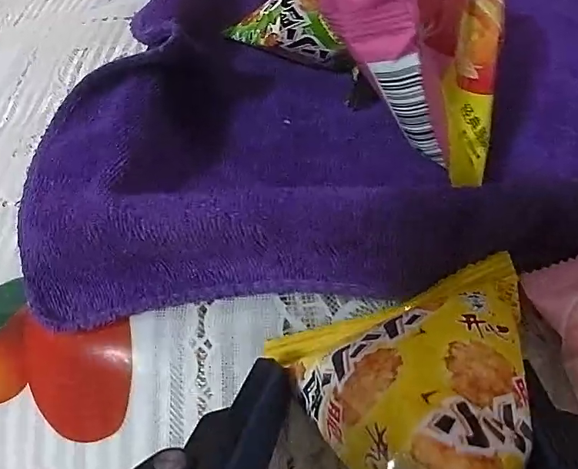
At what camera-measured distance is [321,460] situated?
0.12 m

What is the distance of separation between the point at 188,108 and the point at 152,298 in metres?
0.06

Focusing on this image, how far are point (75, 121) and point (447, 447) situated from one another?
0.430 feet

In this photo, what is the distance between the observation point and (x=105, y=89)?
13.5cm

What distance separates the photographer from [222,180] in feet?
0.51

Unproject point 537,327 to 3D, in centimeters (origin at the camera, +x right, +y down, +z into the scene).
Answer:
(7.2, 2.7, 12.2)

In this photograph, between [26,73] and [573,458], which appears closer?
[573,458]

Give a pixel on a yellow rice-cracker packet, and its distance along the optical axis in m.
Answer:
(435, 407), 0.080 m

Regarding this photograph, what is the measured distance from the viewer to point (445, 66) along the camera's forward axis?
111mm

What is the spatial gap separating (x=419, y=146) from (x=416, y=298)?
4.4cm

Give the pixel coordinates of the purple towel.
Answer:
(262, 176)

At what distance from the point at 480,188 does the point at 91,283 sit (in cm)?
11.0

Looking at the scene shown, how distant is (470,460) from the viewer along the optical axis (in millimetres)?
71

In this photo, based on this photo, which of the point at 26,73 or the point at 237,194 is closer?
the point at 237,194

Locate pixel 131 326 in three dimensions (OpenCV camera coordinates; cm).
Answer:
(-4.8, 2.7, 13.6)

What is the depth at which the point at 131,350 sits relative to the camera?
0.13 m

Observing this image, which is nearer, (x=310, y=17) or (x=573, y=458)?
(x=573, y=458)

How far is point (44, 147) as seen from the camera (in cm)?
13.2

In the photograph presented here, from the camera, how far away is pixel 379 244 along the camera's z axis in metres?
0.12
